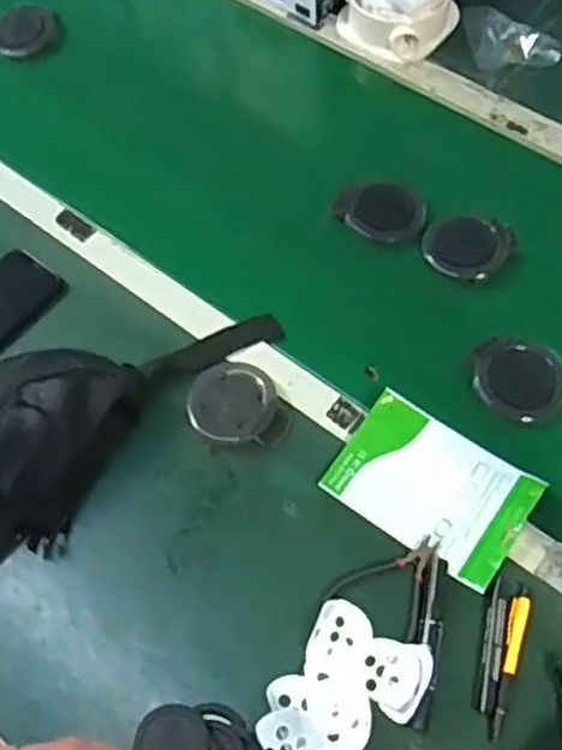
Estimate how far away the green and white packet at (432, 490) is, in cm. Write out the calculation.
Endpoints: (349, 436), (514, 542)
True span: about 18.1 cm
Apparent span = sqrt((514 - 349)^2 + (542 - 436)^2) = 196 px
Focal length: about 780 px
Depth = focal length * true span / apparent span = 780 * 18.1 / 196 = 72.0 cm
